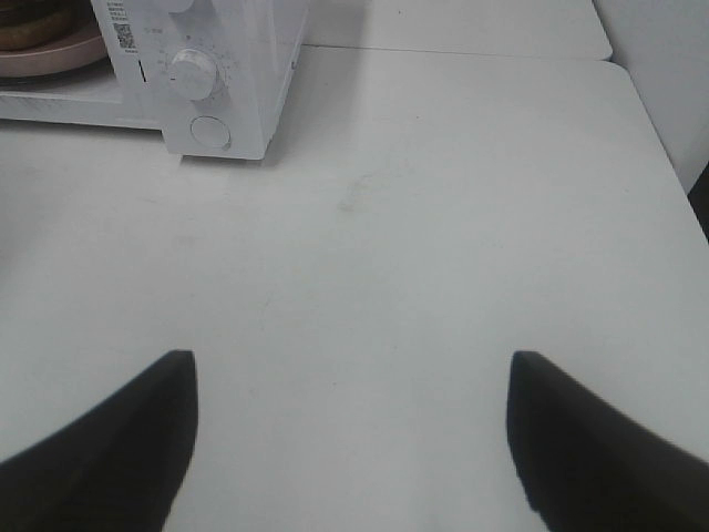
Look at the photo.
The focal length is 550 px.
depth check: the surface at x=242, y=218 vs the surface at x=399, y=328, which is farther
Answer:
The surface at x=242, y=218
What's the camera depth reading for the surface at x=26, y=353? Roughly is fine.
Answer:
399 mm
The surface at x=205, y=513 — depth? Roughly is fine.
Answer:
326 mm
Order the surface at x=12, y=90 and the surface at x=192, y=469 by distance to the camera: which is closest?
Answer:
The surface at x=192, y=469
